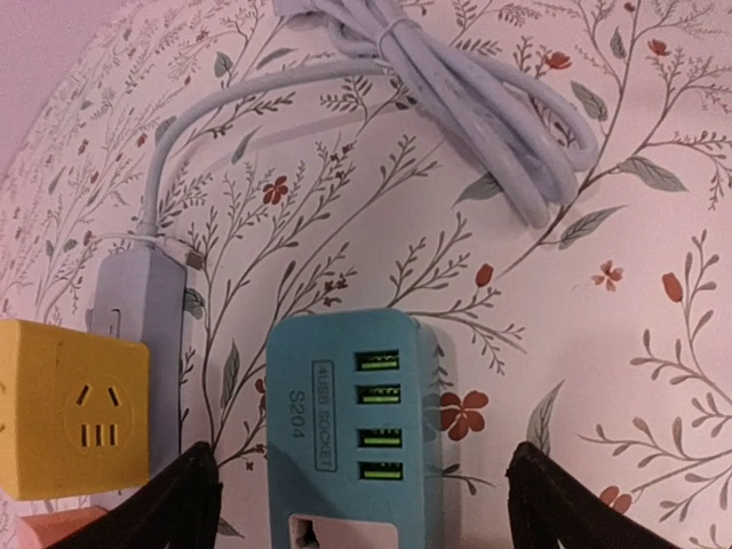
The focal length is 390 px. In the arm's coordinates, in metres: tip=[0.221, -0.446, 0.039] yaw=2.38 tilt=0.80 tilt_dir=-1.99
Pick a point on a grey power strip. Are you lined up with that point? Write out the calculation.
Grey power strip: pixel (141, 283)
Spot straight below the gripper: (370, 467)
Error right in the image: about -0.105 m
Error up in the image: about 0.063 m
Image right, in the arm's axes = (cos(yaw), sin(yaw)) = (cos(2.38), sin(2.38)) = (-0.724, 0.690)
Image up, in the arm's axes = (-sin(yaw), cos(yaw)) = (-0.690, -0.724)
Move = error right * image right + error up * image up = -0.105 * (-0.724, 0.690) + 0.063 * (-0.690, -0.724) = (0.033, -0.118) m
Goal = tip + move = (0.221, -0.446) + (0.033, -0.118) = (0.254, -0.564) m
Distance to move = sqrt(0.033^2 + (-0.118)^2) = 0.123 m
Lined up (within 0.02 m)? 0.123 >= 0.02, so no
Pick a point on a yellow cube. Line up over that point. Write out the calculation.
Yellow cube: pixel (72, 386)
Spot straight below the gripper: (370, 467)
Error right in the image: about -0.093 m
Error up in the image: about 0.015 m
Image right, in the arm's axes = (cos(yaw), sin(yaw)) = (cos(2.38), sin(2.38)) = (-0.724, 0.690)
Image up, in the arm's axes = (-sin(yaw), cos(yaw)) = (-0.690, -0.724)
Move = error right * image right + error up * image up = -0.093 * (-0.724, 0.690) + 0.015 * (-0.690, -0.724) = (0.057, -0.075) m
Goal = tip + move = (0.221, -0.446) + (0.057, -0.075) = (0.278, -0.521) m
Distance to move = sqrt(0.057^2 + (-0.075)^2) = 0.094 m
Lined up before the move (within 0.02 m)? 0.094 >= 0.02, so no
